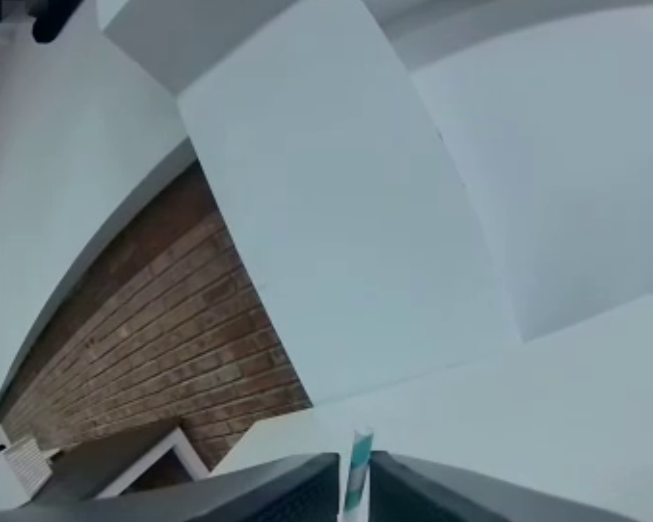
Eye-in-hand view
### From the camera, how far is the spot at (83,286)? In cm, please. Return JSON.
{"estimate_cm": 103.4}

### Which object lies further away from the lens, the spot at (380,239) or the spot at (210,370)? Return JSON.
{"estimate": "spot at (210,370)"}

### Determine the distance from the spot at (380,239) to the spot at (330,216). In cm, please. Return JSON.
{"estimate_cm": 9.0}

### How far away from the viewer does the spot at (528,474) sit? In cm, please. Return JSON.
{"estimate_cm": 18.8}

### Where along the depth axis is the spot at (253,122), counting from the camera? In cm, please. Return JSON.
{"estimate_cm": 50.8}

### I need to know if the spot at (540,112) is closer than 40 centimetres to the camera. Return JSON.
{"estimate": false}

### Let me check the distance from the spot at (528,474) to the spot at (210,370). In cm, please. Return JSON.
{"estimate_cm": 87.7}

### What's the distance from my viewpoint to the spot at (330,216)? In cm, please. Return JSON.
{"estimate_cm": 47.7}

